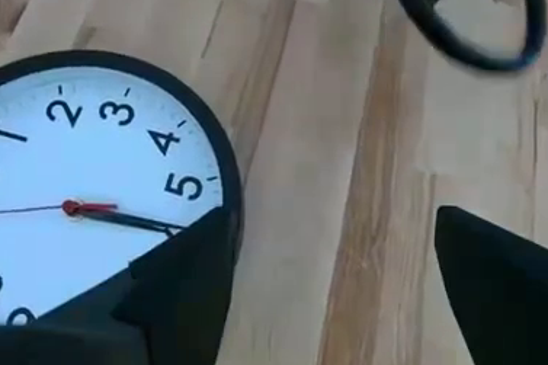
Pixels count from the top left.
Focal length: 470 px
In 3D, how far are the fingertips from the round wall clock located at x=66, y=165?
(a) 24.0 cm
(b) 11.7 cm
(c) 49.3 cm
a
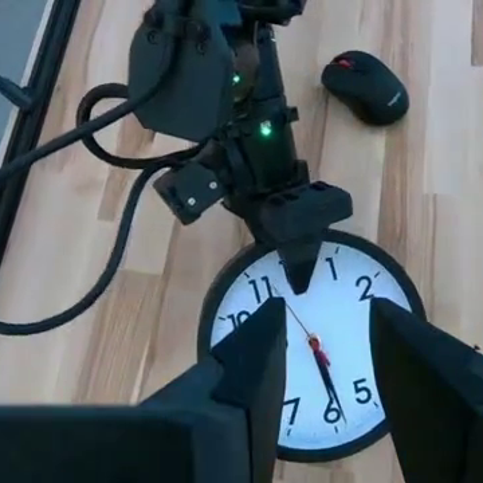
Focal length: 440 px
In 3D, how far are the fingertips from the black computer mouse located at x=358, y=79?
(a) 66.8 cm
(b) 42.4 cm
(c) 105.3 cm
b
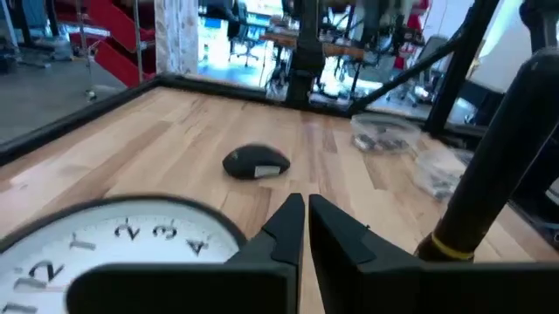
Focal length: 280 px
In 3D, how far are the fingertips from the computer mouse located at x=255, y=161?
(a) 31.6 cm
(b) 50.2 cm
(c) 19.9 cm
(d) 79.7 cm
a
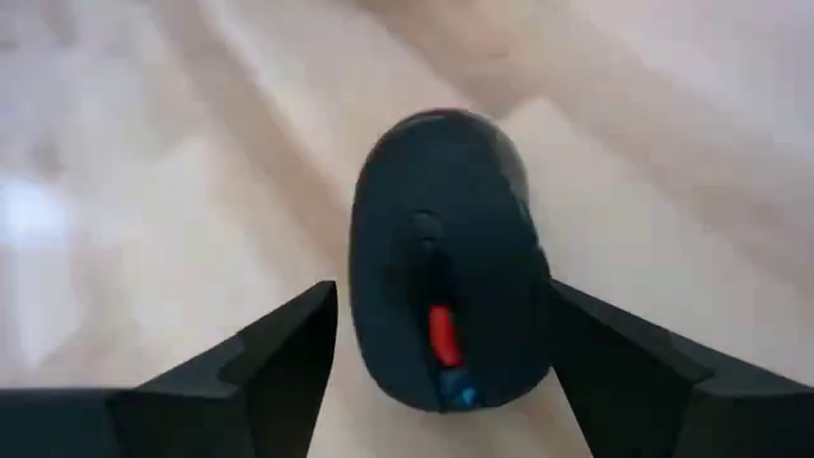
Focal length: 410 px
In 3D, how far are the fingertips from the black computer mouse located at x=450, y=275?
0.9 cm.
